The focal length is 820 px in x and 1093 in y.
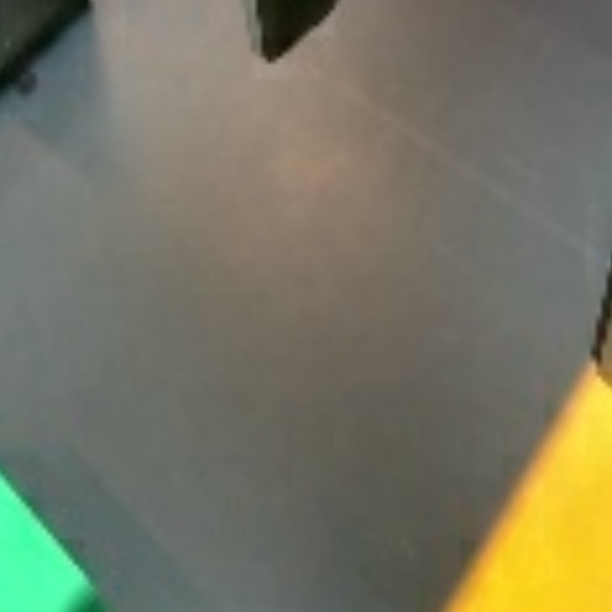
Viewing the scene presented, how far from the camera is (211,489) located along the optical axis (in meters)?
0.20

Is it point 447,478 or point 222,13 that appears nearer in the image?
point 447,478

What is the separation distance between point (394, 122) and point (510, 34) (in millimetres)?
48

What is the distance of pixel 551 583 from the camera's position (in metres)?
0.14

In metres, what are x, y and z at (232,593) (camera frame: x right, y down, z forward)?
(-0.016, 0.049, 0.188)

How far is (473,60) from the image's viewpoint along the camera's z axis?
0.26m

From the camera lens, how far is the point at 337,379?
0.21 meters

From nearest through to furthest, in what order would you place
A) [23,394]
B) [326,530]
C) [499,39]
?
[326,530]
[23,394]
[499,39]

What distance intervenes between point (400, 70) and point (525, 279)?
2.77 inches

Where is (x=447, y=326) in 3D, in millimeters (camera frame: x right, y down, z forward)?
(38, 4, 214)

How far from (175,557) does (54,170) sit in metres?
0.10

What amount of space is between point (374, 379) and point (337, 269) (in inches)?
1.12

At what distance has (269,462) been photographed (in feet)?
0.66

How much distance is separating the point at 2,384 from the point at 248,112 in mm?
92

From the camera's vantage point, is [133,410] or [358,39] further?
[358,39]

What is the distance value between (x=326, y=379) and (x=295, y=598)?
0.04 m

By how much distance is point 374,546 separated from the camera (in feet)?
0.62

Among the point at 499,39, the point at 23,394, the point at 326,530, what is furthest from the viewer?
the point at 499,39

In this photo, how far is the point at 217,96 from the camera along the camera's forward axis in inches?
10.16

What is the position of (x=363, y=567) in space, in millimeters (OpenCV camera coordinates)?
(14, 45, 188)

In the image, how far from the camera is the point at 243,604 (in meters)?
0.19

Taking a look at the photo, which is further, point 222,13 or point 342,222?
point 222,13

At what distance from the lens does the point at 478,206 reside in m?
0.23
